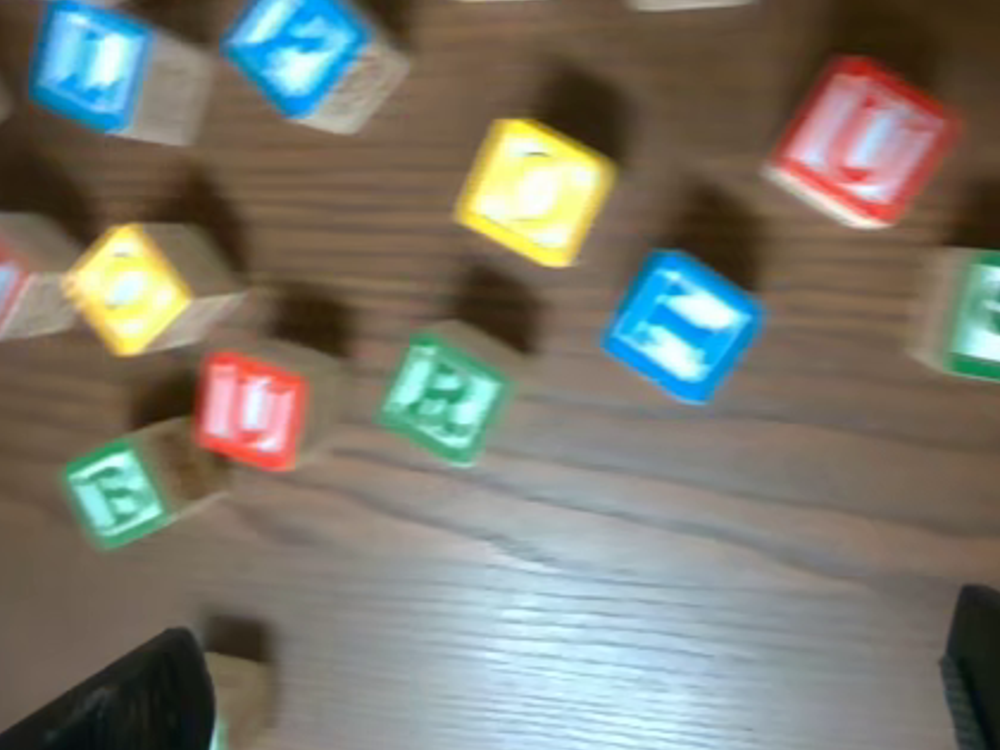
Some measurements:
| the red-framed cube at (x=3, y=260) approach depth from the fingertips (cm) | 15.5 |
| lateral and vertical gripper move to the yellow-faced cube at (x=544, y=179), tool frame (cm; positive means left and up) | [+0.3, +3.8] |
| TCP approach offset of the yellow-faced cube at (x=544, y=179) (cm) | 12.9 |
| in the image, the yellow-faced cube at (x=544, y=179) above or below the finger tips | above |
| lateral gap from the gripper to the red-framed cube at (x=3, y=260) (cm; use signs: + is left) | +16.8 |
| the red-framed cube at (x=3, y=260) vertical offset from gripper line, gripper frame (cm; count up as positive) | +1.1 |
